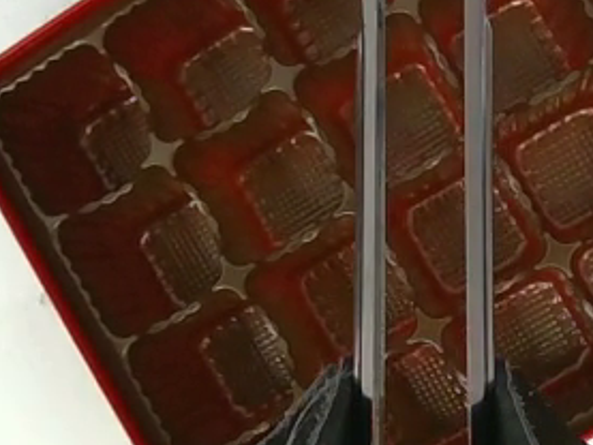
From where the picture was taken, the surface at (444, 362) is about 28 centimeters away.
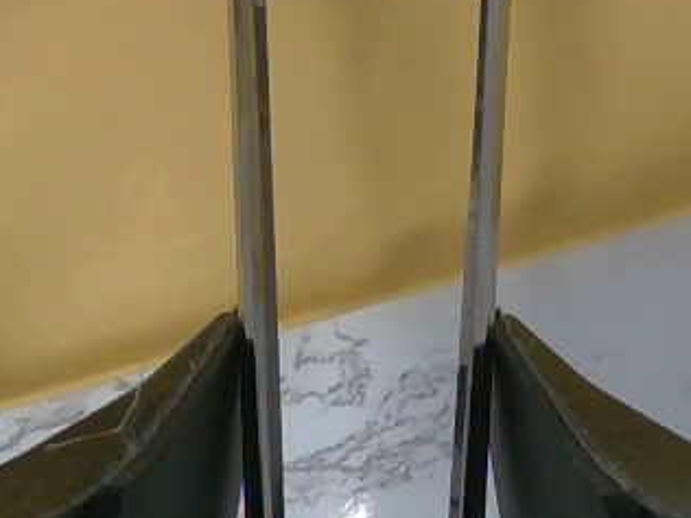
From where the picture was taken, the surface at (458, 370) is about 21 centimeters away.
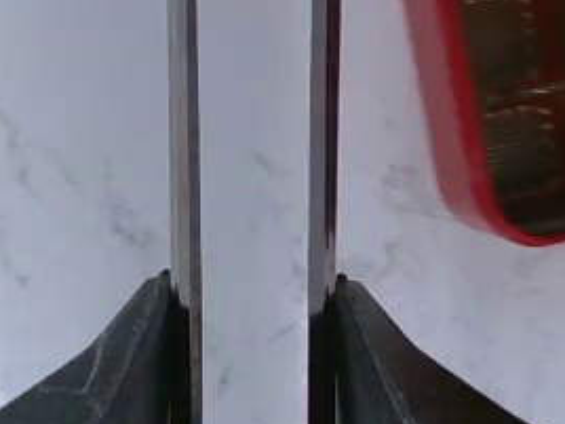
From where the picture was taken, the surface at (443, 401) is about 9 centimeters away.
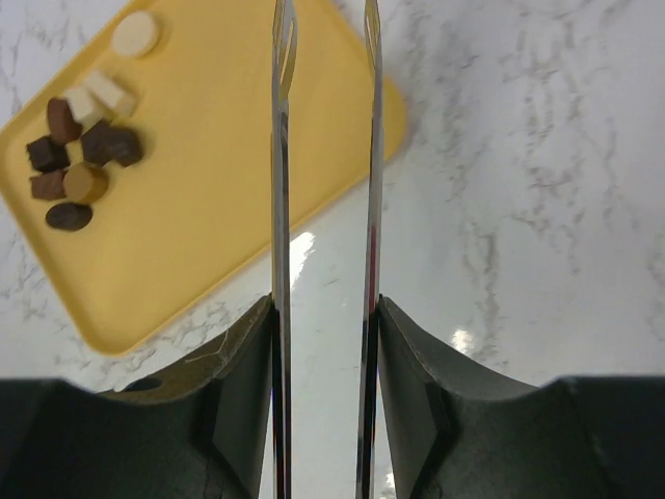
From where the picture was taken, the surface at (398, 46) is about 28 centimeters away.
